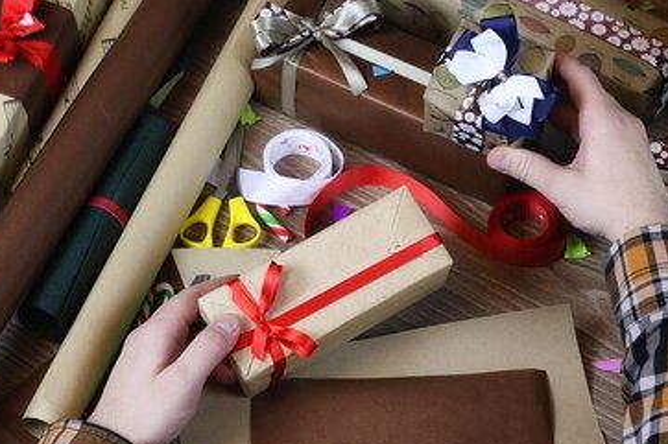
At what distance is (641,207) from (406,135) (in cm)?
27

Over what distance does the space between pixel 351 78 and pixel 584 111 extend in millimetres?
243

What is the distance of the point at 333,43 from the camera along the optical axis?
1357 millimetres

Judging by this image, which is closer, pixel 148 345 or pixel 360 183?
pixel 148 345

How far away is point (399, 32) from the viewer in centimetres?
138

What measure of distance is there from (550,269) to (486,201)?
0.10 meters

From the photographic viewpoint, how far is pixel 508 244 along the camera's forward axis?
4.29ft

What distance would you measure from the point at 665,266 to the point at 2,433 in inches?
25.5

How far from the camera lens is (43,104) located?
1.40 meters

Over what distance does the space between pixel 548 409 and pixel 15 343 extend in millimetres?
544

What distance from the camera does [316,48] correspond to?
1.36 m

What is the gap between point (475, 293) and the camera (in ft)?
4.33

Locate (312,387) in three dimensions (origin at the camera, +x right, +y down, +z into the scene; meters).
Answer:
(-0.02, 0.16, 1.26)

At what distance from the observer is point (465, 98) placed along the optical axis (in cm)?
127

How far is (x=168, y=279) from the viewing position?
133cm

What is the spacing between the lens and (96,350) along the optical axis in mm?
1245

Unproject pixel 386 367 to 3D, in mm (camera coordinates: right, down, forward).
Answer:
(52, 144, 1269)

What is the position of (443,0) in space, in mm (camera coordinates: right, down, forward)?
(117, -237, 1386)

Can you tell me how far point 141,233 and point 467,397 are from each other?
0.36 meters
